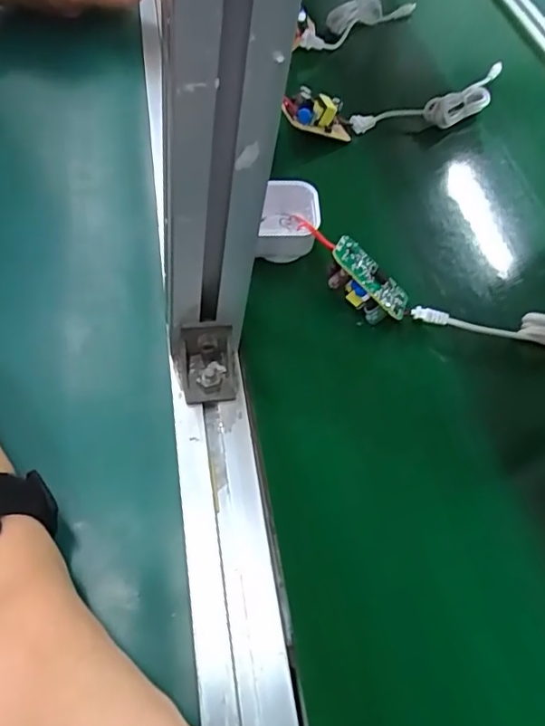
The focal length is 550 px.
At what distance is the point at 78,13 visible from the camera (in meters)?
0.495

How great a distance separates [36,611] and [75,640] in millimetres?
16

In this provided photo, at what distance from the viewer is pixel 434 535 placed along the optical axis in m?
0.386

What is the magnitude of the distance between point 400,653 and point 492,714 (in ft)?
0.222

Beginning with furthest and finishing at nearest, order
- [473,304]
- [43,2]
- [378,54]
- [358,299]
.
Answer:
[378,54]
[43,2]
[473,304]
[358,299]

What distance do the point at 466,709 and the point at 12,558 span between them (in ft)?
1.051

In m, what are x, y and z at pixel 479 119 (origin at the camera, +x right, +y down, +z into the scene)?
(0.198, -0.234, 0.525)

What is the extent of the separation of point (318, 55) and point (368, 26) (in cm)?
9.7

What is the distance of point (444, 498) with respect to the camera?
0.386 meters

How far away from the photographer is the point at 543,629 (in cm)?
37.5

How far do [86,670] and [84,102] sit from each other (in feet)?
1.328

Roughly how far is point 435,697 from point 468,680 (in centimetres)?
2.5

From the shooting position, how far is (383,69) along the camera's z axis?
2.092 ft

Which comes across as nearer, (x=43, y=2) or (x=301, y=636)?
(x=301, y=636)

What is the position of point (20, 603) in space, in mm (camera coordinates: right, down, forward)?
(-84, 80, 183)

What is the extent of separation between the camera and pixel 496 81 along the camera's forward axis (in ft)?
1.807

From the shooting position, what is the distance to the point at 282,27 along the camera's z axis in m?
0.173

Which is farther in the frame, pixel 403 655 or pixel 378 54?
pixel 378 54

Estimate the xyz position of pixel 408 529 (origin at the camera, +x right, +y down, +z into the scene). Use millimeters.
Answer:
(96, 117, 385)

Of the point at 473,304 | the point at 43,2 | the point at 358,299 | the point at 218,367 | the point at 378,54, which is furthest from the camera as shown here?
the point at 378,54

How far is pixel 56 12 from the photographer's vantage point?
1.603 feet

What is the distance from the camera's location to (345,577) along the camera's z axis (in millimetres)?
382
